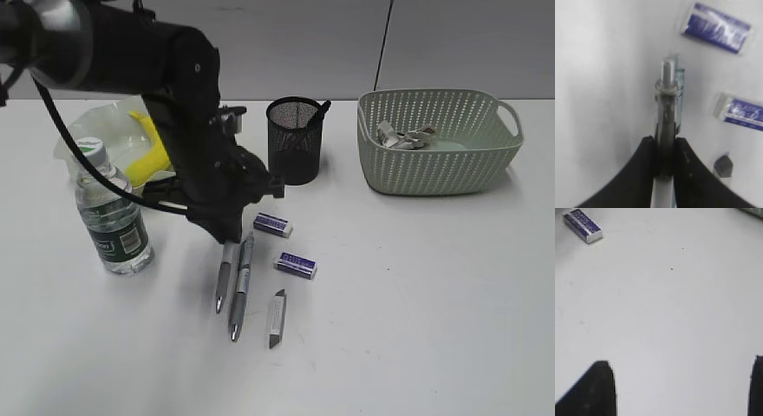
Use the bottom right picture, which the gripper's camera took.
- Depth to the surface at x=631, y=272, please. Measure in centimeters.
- about 44.5 cm
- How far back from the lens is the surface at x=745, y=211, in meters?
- about 0.507 m
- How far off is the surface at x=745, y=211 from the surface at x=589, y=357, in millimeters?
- about 258 mm
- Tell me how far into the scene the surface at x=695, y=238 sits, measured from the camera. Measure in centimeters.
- about 47.8 cm
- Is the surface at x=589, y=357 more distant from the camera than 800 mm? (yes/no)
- no
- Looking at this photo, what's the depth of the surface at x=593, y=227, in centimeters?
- about 46.9 cm
